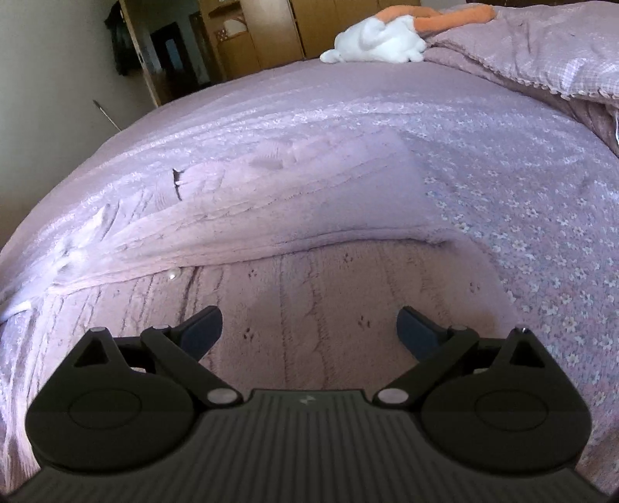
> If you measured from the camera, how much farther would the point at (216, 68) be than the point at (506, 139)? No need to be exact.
99 inches
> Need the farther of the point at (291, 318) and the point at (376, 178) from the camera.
the point at (376, 178)
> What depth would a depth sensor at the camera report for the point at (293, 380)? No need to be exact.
5 inches
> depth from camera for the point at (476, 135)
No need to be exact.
12 inches
